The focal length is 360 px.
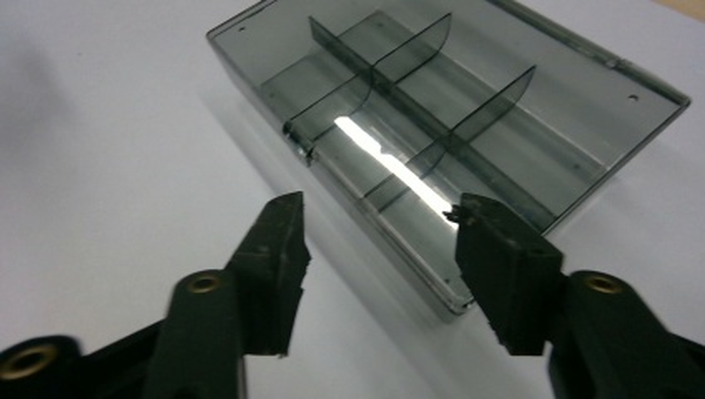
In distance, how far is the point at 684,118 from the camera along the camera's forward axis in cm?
18.6

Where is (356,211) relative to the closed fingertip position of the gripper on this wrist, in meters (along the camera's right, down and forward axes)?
(-0.006, 0.000, 0.067)

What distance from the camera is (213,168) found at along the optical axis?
208 millimetres

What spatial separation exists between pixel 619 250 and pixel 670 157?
0.199 feet

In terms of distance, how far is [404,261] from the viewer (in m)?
0.17

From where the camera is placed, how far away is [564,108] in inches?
7.79

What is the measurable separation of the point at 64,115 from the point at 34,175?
4.7 cm

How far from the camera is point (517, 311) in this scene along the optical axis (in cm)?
7.2

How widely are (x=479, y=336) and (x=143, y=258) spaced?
6.64 inches

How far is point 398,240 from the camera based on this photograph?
16.8cm

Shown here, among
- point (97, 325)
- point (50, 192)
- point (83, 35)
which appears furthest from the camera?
point (83, 35)

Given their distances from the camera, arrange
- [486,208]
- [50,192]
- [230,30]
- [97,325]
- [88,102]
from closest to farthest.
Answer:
1. [486,208]
2. [97,325]
3. [230,30]
4. [50,192]
5. [88,102]

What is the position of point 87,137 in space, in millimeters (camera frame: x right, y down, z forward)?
(-172, -40, 233)

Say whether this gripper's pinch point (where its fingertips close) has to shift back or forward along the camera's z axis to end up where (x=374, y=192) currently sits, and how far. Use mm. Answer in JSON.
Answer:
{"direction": "forward", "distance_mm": 52}

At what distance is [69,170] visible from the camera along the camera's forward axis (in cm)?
22.1

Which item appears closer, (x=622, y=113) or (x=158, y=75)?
(x=622, y=113)

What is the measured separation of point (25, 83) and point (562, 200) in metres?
0.36

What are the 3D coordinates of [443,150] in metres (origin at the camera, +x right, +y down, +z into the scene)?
(0.047, -0.025, 0.186)

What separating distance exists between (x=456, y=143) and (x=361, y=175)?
53 millimetres

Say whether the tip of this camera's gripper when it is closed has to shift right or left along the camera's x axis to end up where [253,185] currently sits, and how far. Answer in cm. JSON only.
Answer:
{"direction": "left", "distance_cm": 6.3}

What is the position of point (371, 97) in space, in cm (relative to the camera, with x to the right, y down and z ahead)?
(1.2, -6.1, 21.6)

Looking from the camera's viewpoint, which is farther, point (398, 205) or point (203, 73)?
point (203, 73)

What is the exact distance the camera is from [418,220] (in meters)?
0.18

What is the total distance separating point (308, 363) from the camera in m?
0.15

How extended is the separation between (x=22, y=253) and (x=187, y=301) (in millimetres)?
203

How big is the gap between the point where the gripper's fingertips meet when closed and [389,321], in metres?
0.07

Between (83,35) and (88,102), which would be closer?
(88,102)
